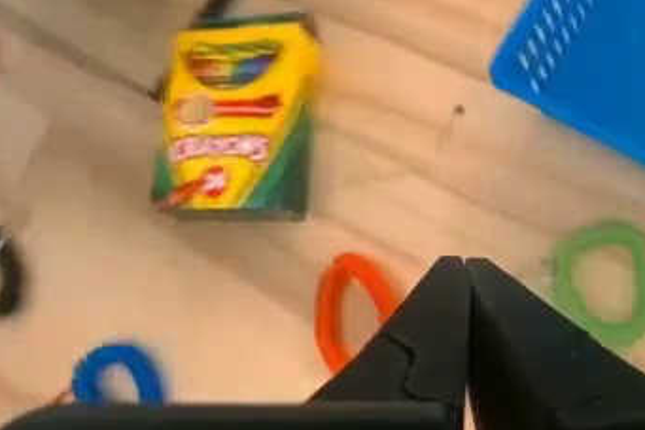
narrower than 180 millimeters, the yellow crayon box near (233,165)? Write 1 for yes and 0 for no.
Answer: 1
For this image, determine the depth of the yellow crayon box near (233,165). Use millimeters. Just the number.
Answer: 297
